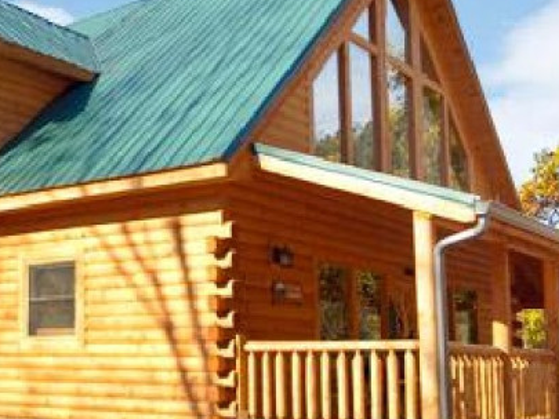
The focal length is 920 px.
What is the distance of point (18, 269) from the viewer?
1375 cm

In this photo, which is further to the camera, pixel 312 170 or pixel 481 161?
pixel 481 161

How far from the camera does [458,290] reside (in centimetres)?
1869

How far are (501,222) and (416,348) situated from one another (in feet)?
6.53

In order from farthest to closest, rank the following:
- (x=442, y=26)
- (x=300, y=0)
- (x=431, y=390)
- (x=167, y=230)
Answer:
1. (x=442, y=26)
2. (x=300, y=0)
3. (x=167, y=230)
4. (x=431, y=390)

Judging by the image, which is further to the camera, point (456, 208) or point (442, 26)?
point (442, 26)

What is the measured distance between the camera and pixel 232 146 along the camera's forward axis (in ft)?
36.5

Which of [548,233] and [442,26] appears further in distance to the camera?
[442,26]

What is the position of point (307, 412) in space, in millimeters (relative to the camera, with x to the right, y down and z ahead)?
(328, 2435, 10978)

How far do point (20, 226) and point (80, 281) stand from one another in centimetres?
164

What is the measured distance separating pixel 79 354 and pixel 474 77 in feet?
32.3

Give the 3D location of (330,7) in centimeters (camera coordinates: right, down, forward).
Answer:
(75, -300, 1378)

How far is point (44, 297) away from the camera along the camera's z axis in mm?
13430

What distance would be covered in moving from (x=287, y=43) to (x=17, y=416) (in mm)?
6864

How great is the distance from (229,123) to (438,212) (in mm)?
2998

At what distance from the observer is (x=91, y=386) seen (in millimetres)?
12643

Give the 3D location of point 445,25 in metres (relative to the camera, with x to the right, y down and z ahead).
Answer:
(3.12, -3.48, 17.68)

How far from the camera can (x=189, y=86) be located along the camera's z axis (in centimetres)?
1357

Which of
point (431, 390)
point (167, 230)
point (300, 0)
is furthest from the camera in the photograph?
point (300, 0)

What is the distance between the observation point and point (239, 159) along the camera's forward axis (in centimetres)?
1133

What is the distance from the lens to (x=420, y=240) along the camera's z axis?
10587 millimetres

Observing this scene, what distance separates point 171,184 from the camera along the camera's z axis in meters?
11.4

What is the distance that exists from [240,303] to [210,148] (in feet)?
6.75
